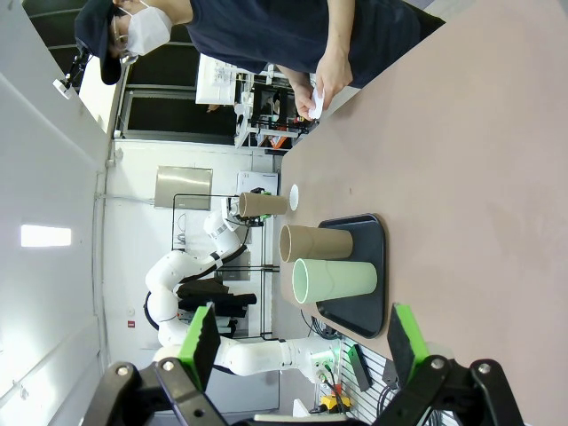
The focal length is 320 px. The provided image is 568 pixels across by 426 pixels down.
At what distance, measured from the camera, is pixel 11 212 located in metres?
1.935

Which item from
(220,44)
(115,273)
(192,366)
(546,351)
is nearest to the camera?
(192,366)

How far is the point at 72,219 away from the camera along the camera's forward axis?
318.4 centimetres

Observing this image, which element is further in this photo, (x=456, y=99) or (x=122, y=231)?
(x=122, y=231)

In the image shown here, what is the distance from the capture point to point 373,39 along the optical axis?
0.664 m

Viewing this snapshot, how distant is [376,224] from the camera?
64.3 centimetres

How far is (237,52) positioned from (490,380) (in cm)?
87.8

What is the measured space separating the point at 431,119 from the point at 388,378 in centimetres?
66.3

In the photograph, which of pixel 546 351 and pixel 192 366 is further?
pixel 546 351

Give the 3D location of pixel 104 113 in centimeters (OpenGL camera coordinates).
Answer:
(-255.3, 155.6, -379.9)

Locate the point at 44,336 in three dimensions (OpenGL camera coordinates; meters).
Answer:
(-2.375, -1.116, -2.358)

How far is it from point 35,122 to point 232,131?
9.720ft

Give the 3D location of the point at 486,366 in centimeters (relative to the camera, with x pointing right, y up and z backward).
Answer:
(6.6, -4.7, -8.3)

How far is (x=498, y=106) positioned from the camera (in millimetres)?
345

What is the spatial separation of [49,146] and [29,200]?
0.625 meters

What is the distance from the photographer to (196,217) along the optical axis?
4453mm

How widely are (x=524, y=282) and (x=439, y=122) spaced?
0.943 ft

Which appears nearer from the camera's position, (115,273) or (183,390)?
(183,390)

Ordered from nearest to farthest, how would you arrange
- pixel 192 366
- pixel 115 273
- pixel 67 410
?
pixel 192 366, pixel 67 410, pixel 115 273

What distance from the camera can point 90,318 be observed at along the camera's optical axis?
11.649 ft

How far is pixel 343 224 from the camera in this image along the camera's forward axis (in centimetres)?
78.0

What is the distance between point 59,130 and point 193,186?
215.6cm

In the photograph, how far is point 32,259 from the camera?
2.277 metres
